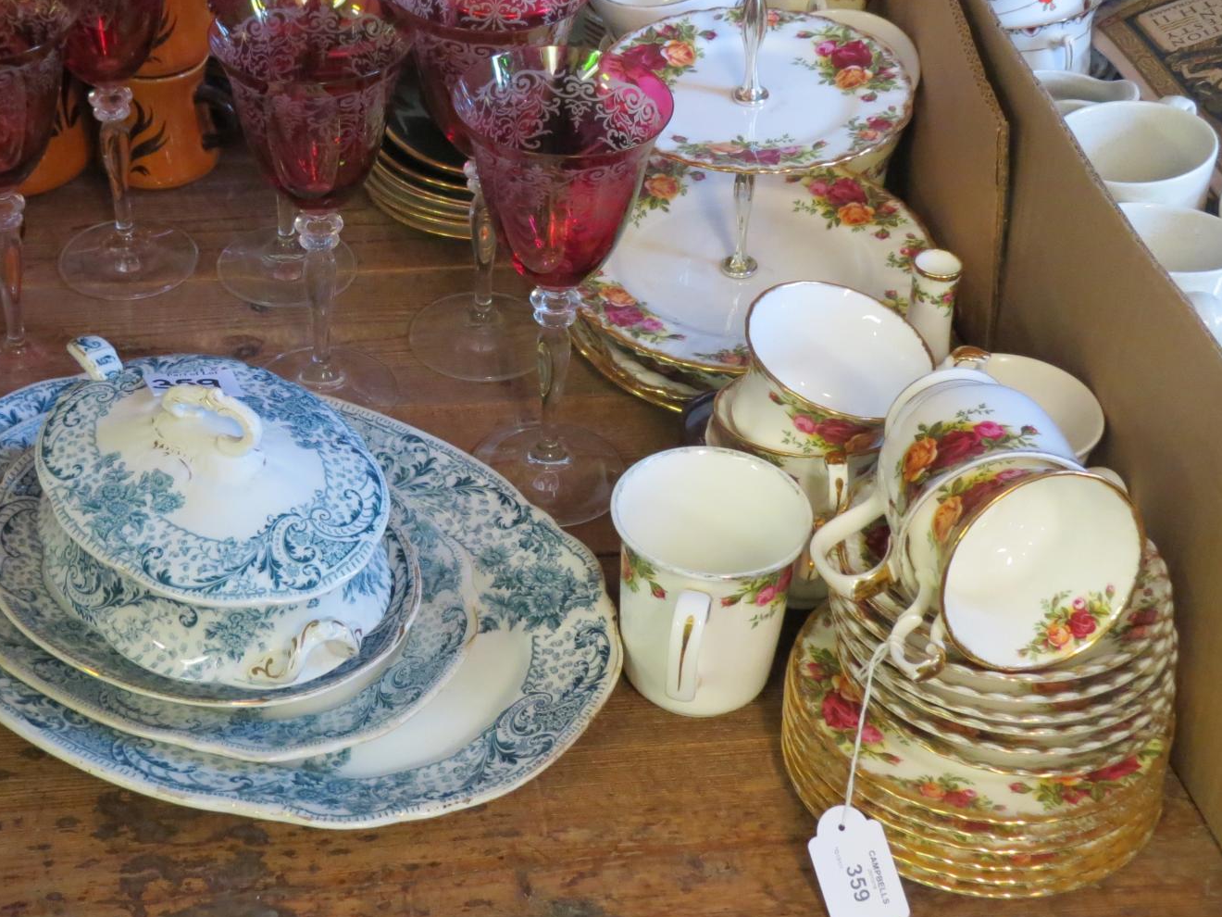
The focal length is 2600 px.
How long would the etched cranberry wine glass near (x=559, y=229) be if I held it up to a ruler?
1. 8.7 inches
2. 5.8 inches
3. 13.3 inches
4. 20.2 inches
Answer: 1.
